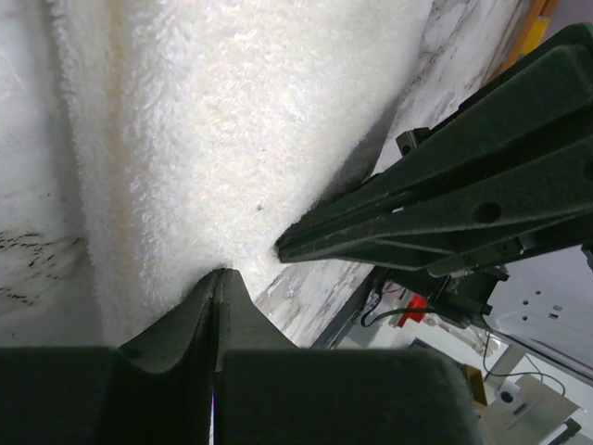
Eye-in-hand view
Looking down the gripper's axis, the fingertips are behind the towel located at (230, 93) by 11 millimetres.
